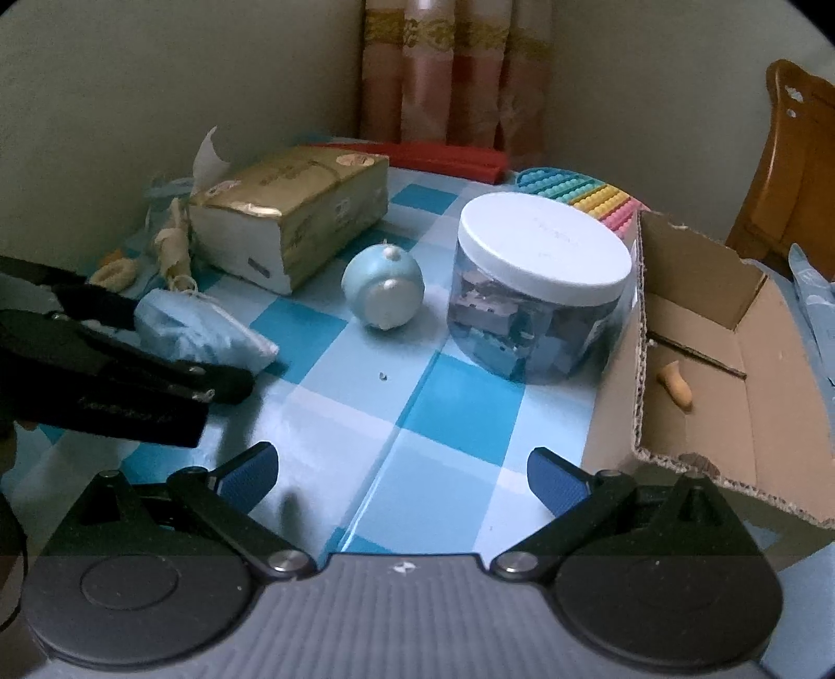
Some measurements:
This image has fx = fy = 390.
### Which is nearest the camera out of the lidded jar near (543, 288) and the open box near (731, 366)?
The lidded jar

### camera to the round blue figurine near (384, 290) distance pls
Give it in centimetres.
~20.4 cm

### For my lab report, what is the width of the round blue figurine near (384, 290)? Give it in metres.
~0.045 m

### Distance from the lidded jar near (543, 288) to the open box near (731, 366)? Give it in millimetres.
~198 mm

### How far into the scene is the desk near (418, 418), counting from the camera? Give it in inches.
~7.5 in

